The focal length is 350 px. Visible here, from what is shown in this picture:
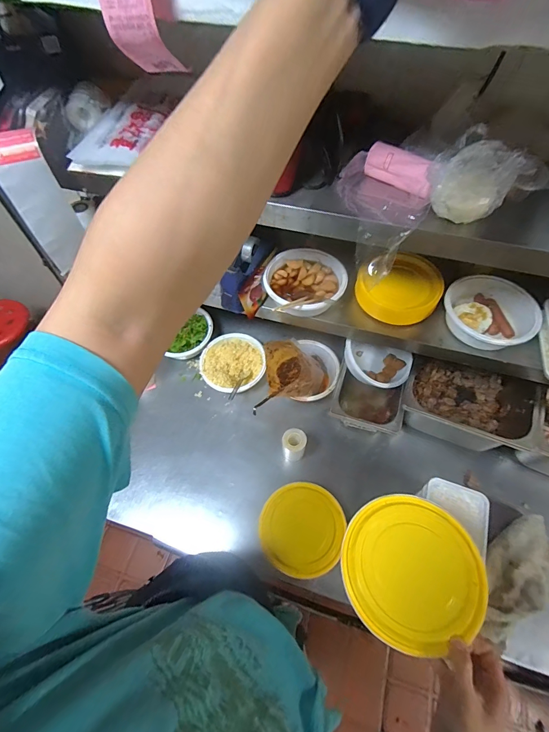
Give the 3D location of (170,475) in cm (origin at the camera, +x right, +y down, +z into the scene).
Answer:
(-24.4, 25.6, 81.8)

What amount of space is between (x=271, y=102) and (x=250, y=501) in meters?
0.775

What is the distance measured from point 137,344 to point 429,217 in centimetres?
47.9

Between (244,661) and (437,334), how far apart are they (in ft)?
2.049

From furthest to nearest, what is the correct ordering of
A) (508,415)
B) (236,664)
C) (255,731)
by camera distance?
(508,415) > (236,664) > (255,731)

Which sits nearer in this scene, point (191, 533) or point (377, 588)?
point (377, 588)

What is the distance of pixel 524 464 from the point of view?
2.643ft

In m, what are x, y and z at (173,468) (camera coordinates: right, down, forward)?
(-0.239, 0.243, 0.826)

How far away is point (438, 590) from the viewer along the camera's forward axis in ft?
1.354

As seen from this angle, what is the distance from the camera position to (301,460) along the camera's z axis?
0.873 m

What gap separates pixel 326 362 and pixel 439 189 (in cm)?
51.9

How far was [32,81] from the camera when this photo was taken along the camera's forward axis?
71.5cm

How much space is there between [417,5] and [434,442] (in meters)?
0.806

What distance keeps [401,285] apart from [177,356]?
59.3 cm

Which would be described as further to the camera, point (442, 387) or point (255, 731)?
point (442, 387)

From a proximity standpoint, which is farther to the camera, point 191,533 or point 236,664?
point 191,533

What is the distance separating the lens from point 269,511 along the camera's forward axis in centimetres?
70.4

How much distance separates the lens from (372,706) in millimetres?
1167

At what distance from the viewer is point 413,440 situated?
0.887 meters

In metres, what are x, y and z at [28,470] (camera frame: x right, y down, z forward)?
(-0.119, 0.051, 0.169)

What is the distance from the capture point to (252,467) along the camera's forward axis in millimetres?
845

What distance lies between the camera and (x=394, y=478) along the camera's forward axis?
0.889 metres

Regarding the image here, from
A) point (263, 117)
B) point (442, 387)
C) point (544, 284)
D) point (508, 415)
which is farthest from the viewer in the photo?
point (442, 387)
